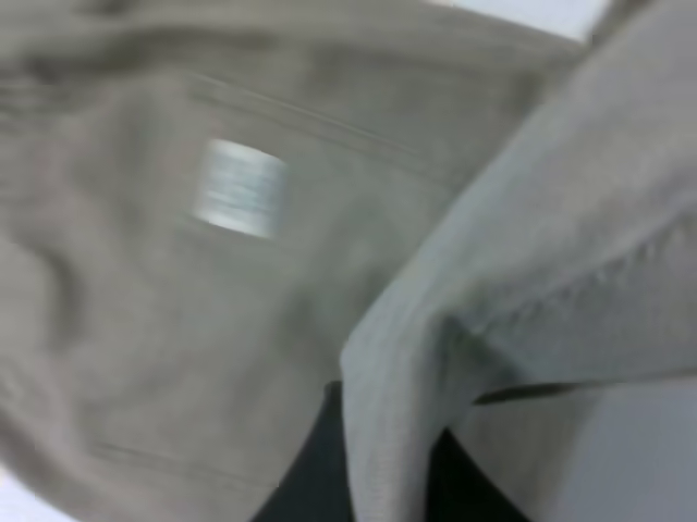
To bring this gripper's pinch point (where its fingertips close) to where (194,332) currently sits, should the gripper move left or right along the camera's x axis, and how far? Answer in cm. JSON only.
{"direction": "left", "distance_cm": 6.6}

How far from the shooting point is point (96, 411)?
26.7 centimetres

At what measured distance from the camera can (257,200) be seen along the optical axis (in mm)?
266

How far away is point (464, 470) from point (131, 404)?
21.0 cm

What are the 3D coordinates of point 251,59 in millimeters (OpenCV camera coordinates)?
(-38, -83, 266)

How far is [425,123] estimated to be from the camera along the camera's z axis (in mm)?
262

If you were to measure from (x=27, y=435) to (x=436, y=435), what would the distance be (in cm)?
22.9

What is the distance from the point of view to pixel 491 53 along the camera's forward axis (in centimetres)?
25.9

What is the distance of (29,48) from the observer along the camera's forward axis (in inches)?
10.50

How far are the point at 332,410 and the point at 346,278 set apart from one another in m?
0.159

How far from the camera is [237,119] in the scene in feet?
0.876

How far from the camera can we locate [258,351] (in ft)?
0.865

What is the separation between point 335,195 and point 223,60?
0.234 ft

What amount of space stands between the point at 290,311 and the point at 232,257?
0.033m

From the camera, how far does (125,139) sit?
0.271 m

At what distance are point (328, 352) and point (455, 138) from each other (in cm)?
9.9

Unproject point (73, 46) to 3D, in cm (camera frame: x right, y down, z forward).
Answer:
(-10.9, -8.8, 26.6)

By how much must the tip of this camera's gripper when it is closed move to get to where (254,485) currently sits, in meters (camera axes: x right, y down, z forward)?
(-0.041, 0.058, 0.144)

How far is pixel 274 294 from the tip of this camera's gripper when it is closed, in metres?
0.150

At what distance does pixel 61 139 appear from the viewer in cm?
27.4

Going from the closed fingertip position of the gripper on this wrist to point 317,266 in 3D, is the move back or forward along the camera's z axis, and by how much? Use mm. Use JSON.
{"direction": "forward", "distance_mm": 144}

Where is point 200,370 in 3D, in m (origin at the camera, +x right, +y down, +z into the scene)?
(-0.059, 0.043, 0.266)
